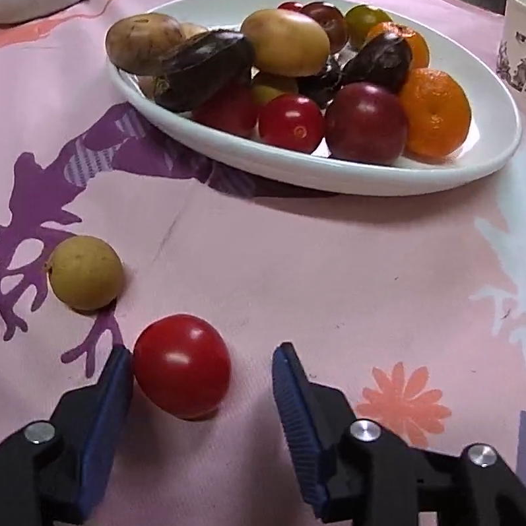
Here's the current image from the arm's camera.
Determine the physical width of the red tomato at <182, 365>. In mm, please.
Best guess: 31 mm.

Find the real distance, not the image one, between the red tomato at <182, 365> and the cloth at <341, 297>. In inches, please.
Best guess: 2.7 in.

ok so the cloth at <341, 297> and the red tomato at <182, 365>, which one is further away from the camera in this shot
The more distant is the cloth.

